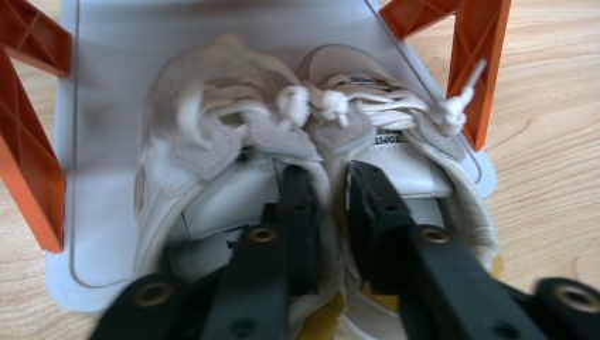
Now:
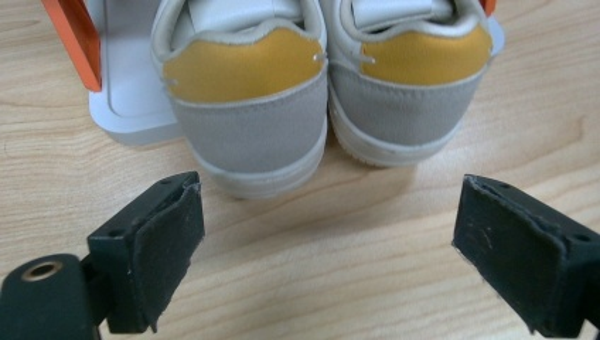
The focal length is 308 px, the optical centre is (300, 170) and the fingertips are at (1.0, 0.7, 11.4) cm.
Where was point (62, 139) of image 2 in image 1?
[6, 311]
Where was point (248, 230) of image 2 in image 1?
out of view
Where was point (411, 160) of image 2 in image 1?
out of view
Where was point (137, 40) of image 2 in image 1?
[114, 173]
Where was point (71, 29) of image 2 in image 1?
[27, 185]
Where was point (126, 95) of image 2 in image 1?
[94, 254]
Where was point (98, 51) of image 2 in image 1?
[62, 195]
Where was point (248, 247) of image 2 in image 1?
out of view
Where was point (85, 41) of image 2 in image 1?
[47, 184]
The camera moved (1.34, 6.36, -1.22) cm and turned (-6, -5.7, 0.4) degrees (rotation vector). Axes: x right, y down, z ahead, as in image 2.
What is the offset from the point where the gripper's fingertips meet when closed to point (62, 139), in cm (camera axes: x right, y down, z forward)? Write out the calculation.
In image 1: (6, 311)
Lens distortion: small
Corrected for the turn = (6, 311) rotated by (6, 5.7, -0.4) degrees = (70, 266)
Disparity in y = 266 - 139 = 127 px
Pixels from centre = 266 - 170 = 96 px
Depth = (focal length × move down - pixels from centre × move ahead) / disparity = (308 × 6.36 - 96 × (-1.22)) / 127 = (1958.88 - (-117.12)) / 127 = 2076 / 127 = 16.3 cm
Right of the camera = (x - centre x) × depth / focal length = (62 - 300) × 16.3 / 308 = -12.6 cm
Down from the camera = (y - centre y) × depth / focal length = (139 - 170) × 16.3 / 308 = -1.6 cm
Offset = (right, down, depth) - fingertips = (-12.6, -1.6, 16.3) - (1.0, 0.7, 11.4) = (-13.6, -2.3, 4.9) cm
Between the fingers? no
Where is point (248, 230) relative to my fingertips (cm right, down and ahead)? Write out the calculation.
In image 1: out of view, so can't triangulate
Depth ≈ 14.6 cm
Right of the camera = (x - centre x) × depth / focal length = (248 - 300) × 14.6 / 308 = -2.5 cm
Down from the camera = (y - centre y) × depth / focal length = (230 - 170) × 14.6 / 308 = 2.8 cm
Offset = (right, down, depth) - fingertips = (-2.5, 2.8, 14.6) - (1.0, 0.7, 11.4) = (-3.5, 2.1, 3.2) cm
Between the fingers? no
